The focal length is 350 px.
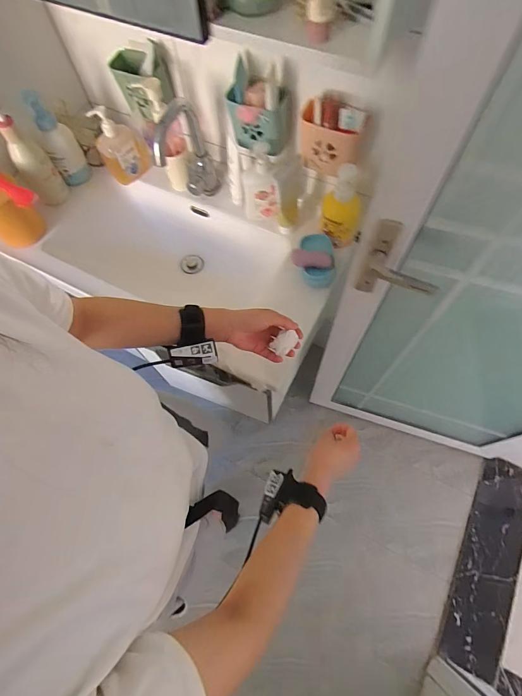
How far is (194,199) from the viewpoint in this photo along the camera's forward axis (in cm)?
90.9

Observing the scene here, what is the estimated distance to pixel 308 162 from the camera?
0.73m

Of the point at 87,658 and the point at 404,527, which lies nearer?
the point at 87,658

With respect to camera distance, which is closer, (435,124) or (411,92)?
(411,92)

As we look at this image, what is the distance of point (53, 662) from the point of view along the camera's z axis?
188 mm

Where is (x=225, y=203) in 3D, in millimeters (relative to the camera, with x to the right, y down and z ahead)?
(-92, -372, 910)

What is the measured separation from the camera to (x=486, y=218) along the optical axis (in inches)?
18.96

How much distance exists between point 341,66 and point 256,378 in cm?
51.8

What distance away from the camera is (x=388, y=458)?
135.5cm

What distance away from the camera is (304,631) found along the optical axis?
115.0cm

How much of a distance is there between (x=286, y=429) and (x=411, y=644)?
775 mm

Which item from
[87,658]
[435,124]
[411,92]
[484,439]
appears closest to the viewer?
[87,658]

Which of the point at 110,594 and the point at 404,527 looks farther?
the point at 404,527

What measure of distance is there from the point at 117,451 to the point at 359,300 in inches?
21.69

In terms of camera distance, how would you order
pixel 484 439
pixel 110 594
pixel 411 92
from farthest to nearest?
pixel 484 439
pixel 411 92
pixel 110 594

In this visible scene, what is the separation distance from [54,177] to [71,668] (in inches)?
37.79

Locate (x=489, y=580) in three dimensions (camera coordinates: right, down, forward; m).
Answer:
(0.759, 0.774, 1.174)

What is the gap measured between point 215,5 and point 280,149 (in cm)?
26.0

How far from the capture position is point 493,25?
44.2 cm

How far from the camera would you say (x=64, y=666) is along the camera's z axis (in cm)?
19.2

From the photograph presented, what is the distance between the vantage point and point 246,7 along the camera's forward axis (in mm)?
507

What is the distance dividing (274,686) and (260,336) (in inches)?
46.73

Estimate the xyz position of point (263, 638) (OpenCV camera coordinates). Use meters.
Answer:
(0.003, 0.291, 0.354)
